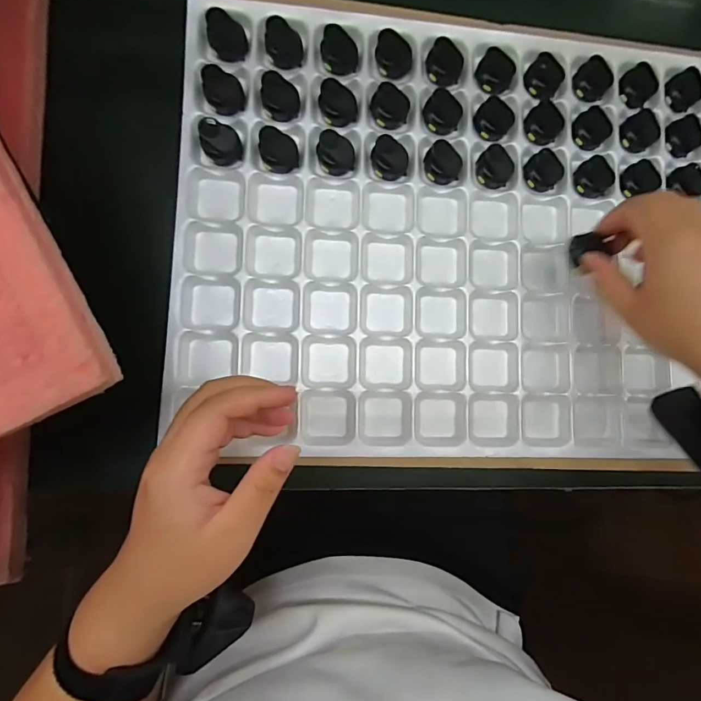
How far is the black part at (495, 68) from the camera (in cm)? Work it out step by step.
Edges: (508, 55), (483, 91)
Physical span ≈ 3.7 cm
Span in pixels = √((508 - 483)² + (91 - 55)²) = 44 px
Focal length ≈ 430 px
Distance from the camera = focal length × physical span / span in pixels = 430 × 3.7 / 44 = 36.2 cm
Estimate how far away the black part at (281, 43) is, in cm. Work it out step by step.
Edges: (282, 17), (282, 70)
Physical span ≈ 4.2 cm
Span in pixels = 70 - 17 = 53 px
Distance from the camera = focal length × physical span / span in pixels = 430 × 4.2 / 53 = 34.1 cm
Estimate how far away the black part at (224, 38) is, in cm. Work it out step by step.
Edges: (216, 7), (235, 63)
Physical span ≈ 4.7 cm
Span in pixels = √((235 - 216)² + (63 - 7)²) = 59 px
Distance from the camera = focal length × physical span / span in pixels = 430 × 4.7 / 59 = 34.3 cm
